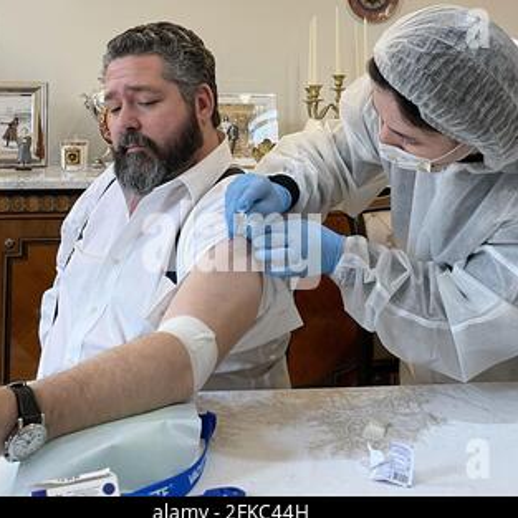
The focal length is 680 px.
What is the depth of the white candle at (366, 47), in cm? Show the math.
Edge pixels: (366, 19), (365, 69)
Real size: about 19.7 cm
Apparent size = sqrt((366 - 365)^2 + (69 - 19)^2) = 50 px
Depth = focal length * real size / apparent size = 680 * 19.7 / 50 = 267.9 cm
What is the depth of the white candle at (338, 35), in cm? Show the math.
Edge pixels: (338, 5), (337, 74)
Real size: about 25.5 cm
Apparent size = sqrt((338 - 337)^2 + (74 - 5)^2) = 69 px
Depth = focal length * real size / apparent size = 680 * 25.5 / 69 = 251.3 cm
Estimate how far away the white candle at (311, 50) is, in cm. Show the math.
Edge pixels: (312, 17), (312, 84)
Real size: about 25.1 cm
Apparent size = 84 - 17 = 67 px
Depth = focal length * real size / apparent size = 680 * 25.1 / 67 = 254.7 cm
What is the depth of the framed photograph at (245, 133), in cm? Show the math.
Edge pixels: (249, 93), (250, 165)
Real size: about 26.6 cm
Apparent size = sqrt((250 - 249)^2 + (165 - 93)^2) = 72 px
Depth = focal length * real size / apparent size = 680 * 26.6 / 72 = 251.2 cm
